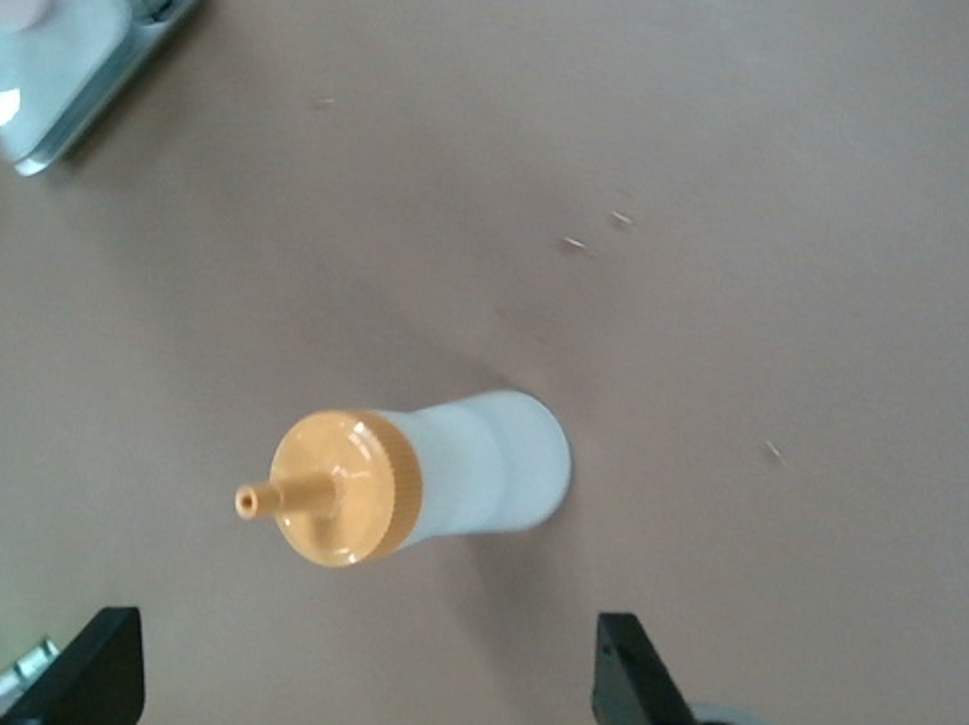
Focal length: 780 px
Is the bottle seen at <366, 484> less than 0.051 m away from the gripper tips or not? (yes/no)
no
